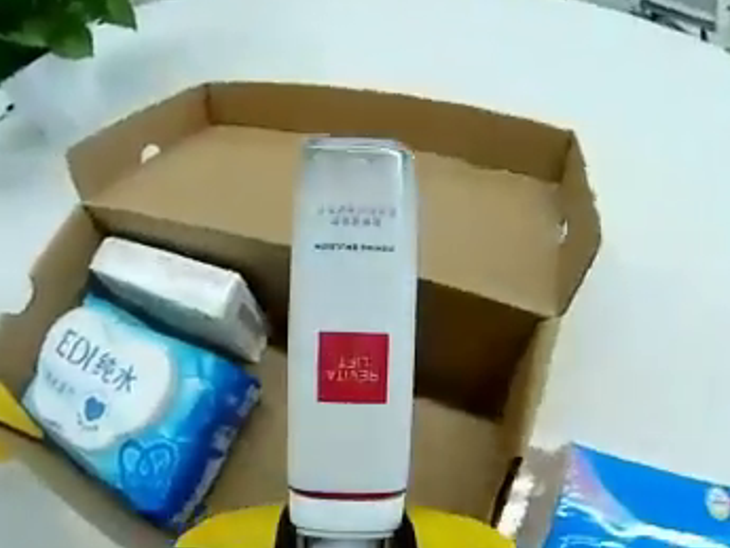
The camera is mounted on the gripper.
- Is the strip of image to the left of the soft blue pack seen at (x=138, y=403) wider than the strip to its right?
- No.
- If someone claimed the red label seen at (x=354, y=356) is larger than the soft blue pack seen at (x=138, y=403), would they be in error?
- Yes.
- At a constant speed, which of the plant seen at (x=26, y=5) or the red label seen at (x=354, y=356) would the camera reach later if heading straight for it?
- The plant.
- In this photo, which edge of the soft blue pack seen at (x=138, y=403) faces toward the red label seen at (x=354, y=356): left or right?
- Right.
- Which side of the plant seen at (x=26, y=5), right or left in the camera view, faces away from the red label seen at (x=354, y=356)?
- Left.
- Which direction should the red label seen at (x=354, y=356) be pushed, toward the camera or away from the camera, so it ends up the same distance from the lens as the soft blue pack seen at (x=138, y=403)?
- Away from the camera.
